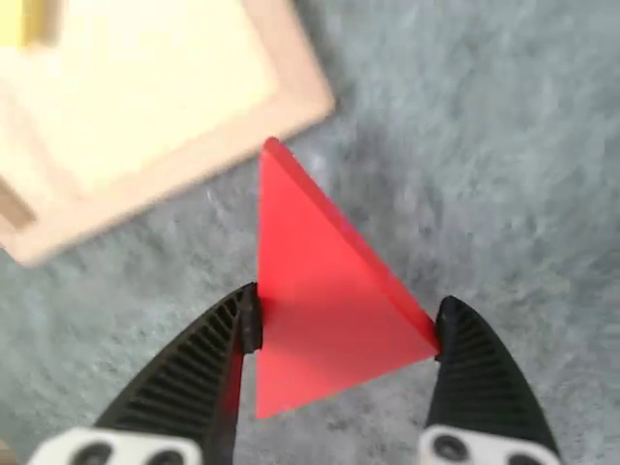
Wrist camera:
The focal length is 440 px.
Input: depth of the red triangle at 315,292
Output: Around 11.3 cm.
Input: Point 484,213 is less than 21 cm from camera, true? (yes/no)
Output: yes
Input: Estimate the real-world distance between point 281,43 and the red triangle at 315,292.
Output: Just about 6.7 cm.
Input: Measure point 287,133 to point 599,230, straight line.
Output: Around 10.5 cm.
